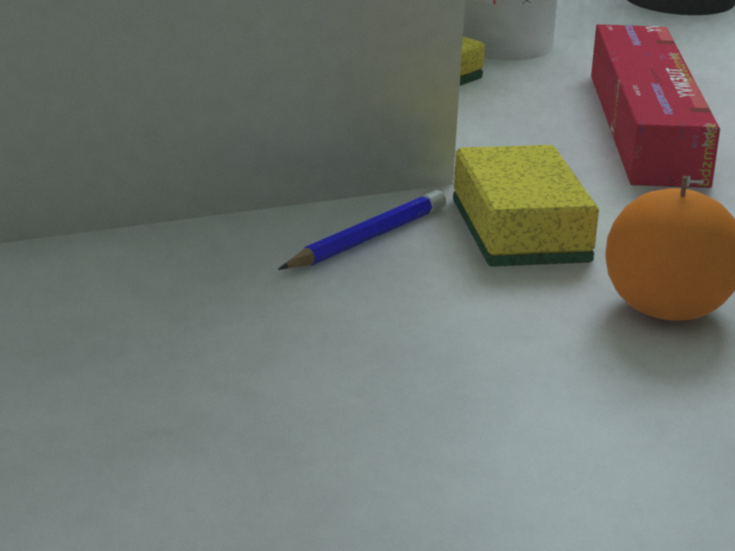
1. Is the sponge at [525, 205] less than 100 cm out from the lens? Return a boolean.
True
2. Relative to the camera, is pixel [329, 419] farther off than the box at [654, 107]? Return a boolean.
False
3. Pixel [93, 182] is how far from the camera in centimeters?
About 87.2 cm
